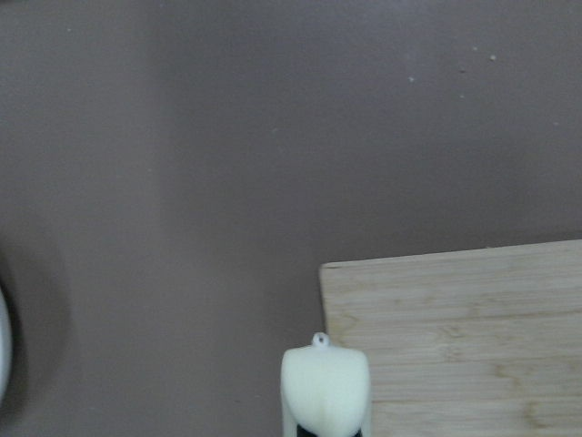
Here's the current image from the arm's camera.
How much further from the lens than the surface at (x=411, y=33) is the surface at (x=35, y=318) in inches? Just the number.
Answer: 1.9
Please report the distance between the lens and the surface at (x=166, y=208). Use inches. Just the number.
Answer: 12.0
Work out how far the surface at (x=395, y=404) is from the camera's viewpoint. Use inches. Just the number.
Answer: 10.2
